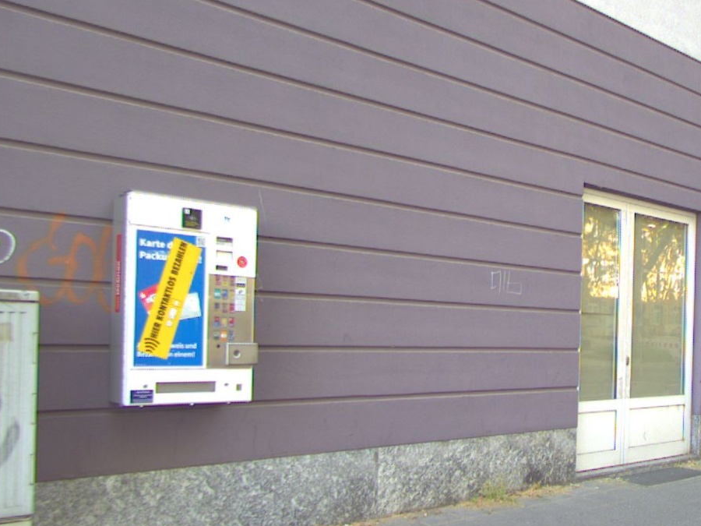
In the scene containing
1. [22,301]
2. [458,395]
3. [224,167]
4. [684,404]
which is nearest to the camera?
[22,301]

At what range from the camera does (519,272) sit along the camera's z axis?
5.90 m

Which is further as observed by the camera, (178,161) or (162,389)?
(178,161)

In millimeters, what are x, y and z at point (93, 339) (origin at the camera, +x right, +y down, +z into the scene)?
(-1276, 385, 4214)

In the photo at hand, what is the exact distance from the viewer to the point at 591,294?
6.62 meters

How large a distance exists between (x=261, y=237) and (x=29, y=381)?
1.44 metres

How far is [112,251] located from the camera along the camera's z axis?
14.0 ft

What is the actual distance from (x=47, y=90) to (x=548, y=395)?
3986 millimetres

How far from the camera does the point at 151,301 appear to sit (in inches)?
161

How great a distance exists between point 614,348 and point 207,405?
394 centimetres

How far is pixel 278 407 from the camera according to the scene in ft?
15.5

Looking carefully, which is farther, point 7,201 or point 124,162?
point 124,162

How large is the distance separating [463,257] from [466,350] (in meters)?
0.65

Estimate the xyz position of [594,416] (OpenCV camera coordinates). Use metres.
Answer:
(2.15, 1.29, 6.52)

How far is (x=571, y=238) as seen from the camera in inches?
246

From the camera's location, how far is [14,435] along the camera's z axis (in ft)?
12.1

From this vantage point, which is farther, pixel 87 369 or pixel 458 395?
pixel 458 395

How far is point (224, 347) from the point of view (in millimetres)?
4249

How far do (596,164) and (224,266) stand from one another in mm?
3586

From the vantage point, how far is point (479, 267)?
566 centimetres

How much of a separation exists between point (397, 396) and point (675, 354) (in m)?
3.64

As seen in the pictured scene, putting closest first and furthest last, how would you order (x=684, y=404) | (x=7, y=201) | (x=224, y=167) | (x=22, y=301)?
1. (x=22, y=301)
2. (x=7, y=201)
3. (x=224, y=167)
4. (x=684, y=404)

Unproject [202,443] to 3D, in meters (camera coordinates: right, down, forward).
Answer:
(-0.81, 0.98, 4.46)
